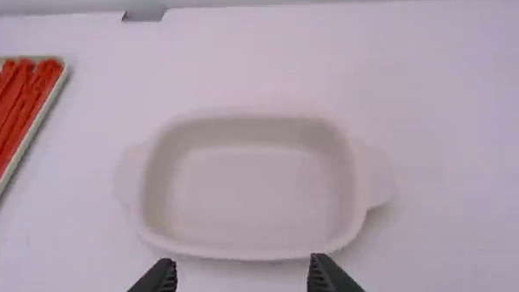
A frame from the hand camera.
Prompt: distance left right from fingers to the white dish at (237, 186) (millimetres)? Roughly is fine. Digits only. Count right as positive.
Response: -6

Prompt: Would a 160 mm advance of the TCP along its approach vector fall short of the white dish at (237, 186)? Answer yes or no.
Response: yes

